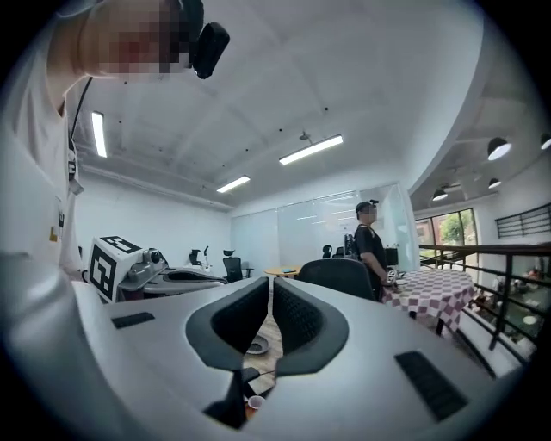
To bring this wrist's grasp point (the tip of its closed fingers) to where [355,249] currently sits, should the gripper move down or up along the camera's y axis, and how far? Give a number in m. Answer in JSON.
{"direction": "down", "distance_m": 0.282}

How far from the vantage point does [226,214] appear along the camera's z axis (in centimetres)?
530.2

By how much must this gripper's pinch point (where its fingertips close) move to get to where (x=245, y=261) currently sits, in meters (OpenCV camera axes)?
(-0.883, 1.527, 4.285)

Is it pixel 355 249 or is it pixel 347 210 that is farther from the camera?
pixel 347 210

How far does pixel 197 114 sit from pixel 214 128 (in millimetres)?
532

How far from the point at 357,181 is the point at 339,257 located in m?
1.835

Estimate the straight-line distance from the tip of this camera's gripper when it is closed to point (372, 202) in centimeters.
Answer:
164.8

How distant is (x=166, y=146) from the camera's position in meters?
2.759

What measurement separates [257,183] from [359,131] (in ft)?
11.534

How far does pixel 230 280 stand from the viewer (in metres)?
2.937

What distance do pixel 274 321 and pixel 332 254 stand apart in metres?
1.901

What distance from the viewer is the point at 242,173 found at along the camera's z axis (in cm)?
425.4

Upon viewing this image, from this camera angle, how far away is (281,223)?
3.839 m

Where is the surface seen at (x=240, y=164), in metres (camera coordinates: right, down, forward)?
(-0.929, -1.565, 3.765)

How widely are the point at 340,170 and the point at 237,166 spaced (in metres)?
2.990

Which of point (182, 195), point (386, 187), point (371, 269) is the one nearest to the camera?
point (371, 269)

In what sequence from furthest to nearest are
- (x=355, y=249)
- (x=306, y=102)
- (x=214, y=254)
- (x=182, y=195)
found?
1. (x=214, y=254)
2. (x=182, y=195)
3. (x=306, y=102)
4. (x=355, y=249)

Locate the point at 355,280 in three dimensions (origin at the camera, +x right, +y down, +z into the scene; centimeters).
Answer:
(30.4, 23.0, 39.2)

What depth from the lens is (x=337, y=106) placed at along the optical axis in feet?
6.699

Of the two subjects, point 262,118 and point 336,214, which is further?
point 336,214

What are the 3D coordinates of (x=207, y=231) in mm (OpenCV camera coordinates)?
(-2336, 544, 4463)

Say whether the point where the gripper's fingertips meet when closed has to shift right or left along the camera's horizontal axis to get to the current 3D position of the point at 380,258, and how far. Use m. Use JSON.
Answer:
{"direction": "right", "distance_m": 1.054}

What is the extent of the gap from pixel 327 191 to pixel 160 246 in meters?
4.935

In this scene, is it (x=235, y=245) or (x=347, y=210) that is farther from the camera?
(x=235, y=245)

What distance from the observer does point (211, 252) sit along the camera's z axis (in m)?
4.405

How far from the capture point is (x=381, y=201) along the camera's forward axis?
2492 millimetres

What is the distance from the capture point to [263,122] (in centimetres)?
259.9
